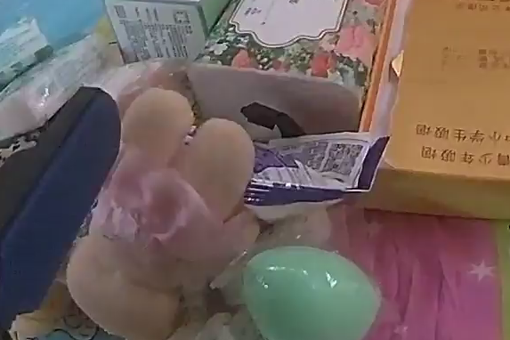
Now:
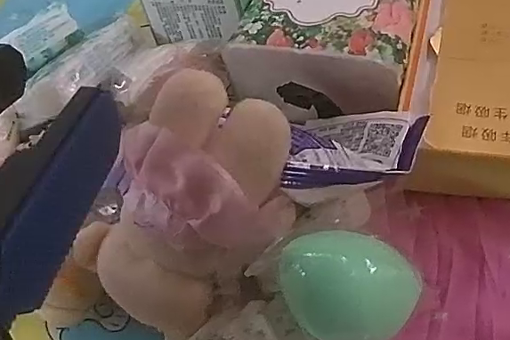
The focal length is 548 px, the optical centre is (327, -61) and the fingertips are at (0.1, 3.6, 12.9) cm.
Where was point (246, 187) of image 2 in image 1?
[212, 203]
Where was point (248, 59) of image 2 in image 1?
[213, 79]
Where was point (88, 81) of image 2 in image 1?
[60, 94]
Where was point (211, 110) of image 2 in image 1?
[178, 128]
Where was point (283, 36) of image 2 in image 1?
[248, 57]
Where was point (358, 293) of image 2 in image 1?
[320, 305]
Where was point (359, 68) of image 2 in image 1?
[321, 89]
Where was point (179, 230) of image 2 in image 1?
[146, 243]
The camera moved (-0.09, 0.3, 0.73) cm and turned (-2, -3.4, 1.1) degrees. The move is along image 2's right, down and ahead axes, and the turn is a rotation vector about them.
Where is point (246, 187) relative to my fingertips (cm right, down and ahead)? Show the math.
Match in image 1: (212, 203)
Lens distortion: too large to triangulate
Depth by eye ≈ 15.7 cm
Right of the camera ≈ -2.5 cm
Down from the camera ≈ 7.7 cm
From the fingertips = (right, down, depth) − fingertips = (-2.5, 7.7, 15.7) − (0.1, 3.6, 12.9) = (-2.6, 4.1, 2.8) cm
If I closed now, would that point be between the fingertips? no
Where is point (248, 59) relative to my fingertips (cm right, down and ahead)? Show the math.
Match in image 1: (213, 79)
Lens distortion: small
Corrected for the turn = (213, 79) rotated by (2, 3.4, -1.1) degrees = (250, 59)
Shift in x = 250 − 248 = 2 px, too small to triangulate
Depth by eye ≈ 24.9 cm
Right of the camera = (x − centre x) × depth / focal length = (248 − 327) × 24.9 / 548 = -3.6 cm
Down from the camera = (y − centre y) × depth / focal length = (59 − (-61)) × 24.9 / 548 = 5.5 cm
From the fingertips = (right, down, depth) − fingertips = (-3.6, 5.5, 24.9) − (0.1, 3.6, 12.9) = (-3.7, 1.9, 12.0) cm
If I closed now, would that point be between the fingertips? no
